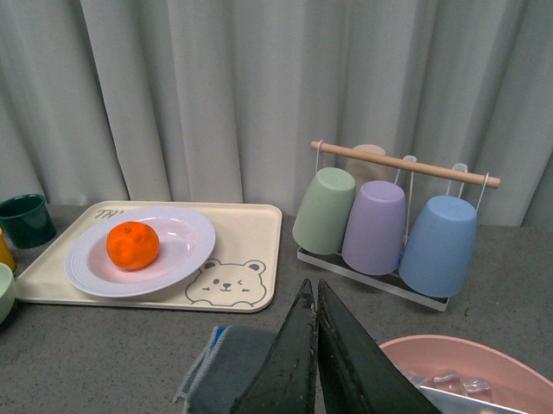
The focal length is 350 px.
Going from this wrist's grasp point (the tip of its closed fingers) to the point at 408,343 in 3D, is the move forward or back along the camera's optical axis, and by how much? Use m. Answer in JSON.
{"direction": "forward", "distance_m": 0.200}

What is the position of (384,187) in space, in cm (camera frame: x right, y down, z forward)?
(13.2, -2.9, 42.0)

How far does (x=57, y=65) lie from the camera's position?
1.796 feet

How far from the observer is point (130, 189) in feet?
2.216

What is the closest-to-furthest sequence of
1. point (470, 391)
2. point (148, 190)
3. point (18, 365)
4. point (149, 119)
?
point (470, 391) → point (18, 365) → point (149, 119) → point (148, 190)

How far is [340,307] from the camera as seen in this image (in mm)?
86

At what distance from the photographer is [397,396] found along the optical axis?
0.199 ft

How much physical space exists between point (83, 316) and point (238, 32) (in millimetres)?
471

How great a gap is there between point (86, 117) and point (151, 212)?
0.650ft

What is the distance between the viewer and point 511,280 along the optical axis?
0.517 meters

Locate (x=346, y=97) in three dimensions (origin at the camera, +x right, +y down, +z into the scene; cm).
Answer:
(12.1, -19.8, 59.3)

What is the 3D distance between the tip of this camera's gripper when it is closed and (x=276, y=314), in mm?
381

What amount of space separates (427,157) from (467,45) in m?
0.193

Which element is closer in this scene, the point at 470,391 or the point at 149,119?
the point at 470,391

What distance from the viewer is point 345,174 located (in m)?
0.457

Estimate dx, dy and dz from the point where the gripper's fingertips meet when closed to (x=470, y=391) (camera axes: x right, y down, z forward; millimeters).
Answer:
(157, 131, 190)

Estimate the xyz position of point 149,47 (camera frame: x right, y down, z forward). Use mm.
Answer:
(-206, -267, 554)

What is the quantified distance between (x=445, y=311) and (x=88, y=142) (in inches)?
25.61

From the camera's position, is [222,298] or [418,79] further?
[418,79]

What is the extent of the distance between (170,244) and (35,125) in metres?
0.355

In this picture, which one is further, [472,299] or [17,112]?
[17,112]

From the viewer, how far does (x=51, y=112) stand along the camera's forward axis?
598 mm

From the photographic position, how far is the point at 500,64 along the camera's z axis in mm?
527

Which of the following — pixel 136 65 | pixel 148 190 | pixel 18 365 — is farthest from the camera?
pixel 148 190

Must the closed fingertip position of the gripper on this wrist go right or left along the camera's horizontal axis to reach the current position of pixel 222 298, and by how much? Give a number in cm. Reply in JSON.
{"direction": "left", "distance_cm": 8.4}

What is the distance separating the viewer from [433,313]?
0.462 metres

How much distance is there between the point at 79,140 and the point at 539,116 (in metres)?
0.783
